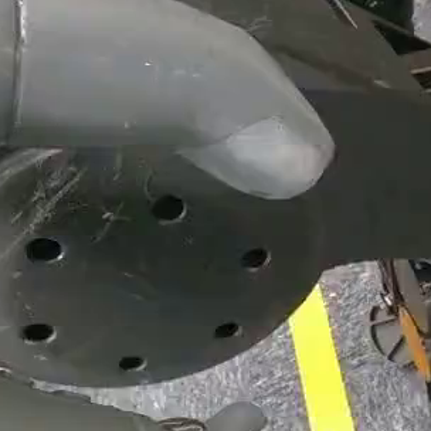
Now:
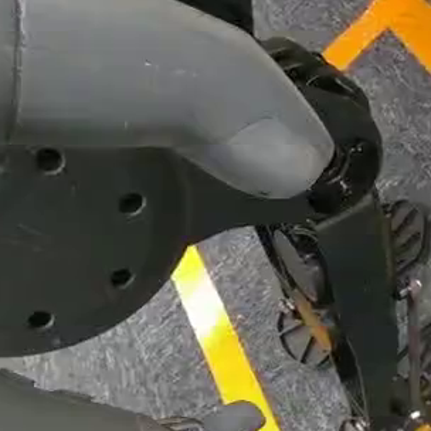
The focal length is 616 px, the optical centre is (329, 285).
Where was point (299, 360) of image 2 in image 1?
[386, 356]
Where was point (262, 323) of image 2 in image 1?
[355, 307]
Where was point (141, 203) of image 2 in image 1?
[264, 257]
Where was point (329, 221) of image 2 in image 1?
out of view
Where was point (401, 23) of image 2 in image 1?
out of view
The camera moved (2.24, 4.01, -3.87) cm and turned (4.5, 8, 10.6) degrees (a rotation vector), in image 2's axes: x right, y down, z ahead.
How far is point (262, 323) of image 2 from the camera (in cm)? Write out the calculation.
Match in image 1: (355, 307)
Lens distortion: small
Corrected for the turn = (355, 307) rotated by (-4.5, -8, -10.6) degrees = (277, 358)
Disparity in y = 358 - 323 = 35 px
Pixels from centre = 358 - 285 = 73 px
Depth = (focal length * move down - pixels from centre * move ahead) / disparity = (616 * 4.01 - 73 * (-3.87)) / 35 = (2470.16 - (-282.51)) / 35 = 2752.67 / 35 = 78.6 cm
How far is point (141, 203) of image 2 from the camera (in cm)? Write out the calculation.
Match in image 1: (264, 257)
Lens distortion: small
Corrected for the turn = (264, 257) rotated by (-4.5, -8, -10.6) degrees = (176, 326)
Disparity in y = 326 - 203 = 123 px
Pixels from centre = 326 - 285 = 41 px
Depth = (focal length * move down - pixels from centre * move ahead) / disparity = (616 * 4.01 - 41 * (-3.87)) / 123 = (2470.16 - (-158.67)) / 123 = 2628.83 / 123 = 21.4 cm
